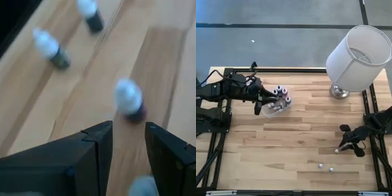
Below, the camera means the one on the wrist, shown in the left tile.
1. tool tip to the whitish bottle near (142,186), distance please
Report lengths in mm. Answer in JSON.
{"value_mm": 45}
